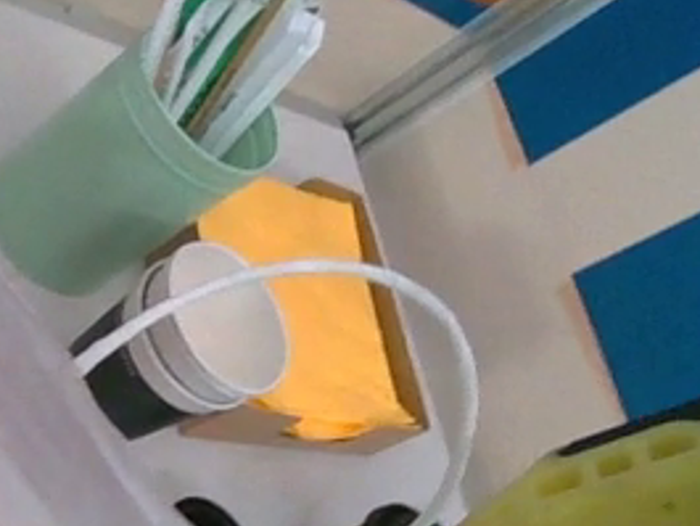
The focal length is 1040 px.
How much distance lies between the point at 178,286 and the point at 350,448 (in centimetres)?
29.6

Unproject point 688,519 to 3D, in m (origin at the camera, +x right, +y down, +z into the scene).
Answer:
(0.067, 0.052, 0.222)

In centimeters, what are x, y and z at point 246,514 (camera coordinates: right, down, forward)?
(-6.8, 16.7, 68.2)

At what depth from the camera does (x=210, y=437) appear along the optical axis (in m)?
0.683

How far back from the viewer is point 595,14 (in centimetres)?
98.4

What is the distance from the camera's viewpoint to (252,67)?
0.608 meters

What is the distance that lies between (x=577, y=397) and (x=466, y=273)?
158 mm

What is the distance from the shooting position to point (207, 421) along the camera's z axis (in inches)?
25.84

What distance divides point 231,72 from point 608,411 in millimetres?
475

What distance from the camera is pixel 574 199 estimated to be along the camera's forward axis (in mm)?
968

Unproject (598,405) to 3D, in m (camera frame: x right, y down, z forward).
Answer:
(0.204, 0.122, 0.921)

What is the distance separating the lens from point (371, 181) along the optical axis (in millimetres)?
1101

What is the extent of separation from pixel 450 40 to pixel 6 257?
55.0cm

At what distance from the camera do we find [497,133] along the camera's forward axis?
102.3 cm

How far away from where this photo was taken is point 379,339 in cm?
82.9

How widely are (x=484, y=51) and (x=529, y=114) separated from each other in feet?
0.242

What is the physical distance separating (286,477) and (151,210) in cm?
24.2

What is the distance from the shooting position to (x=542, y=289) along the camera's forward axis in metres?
0.969
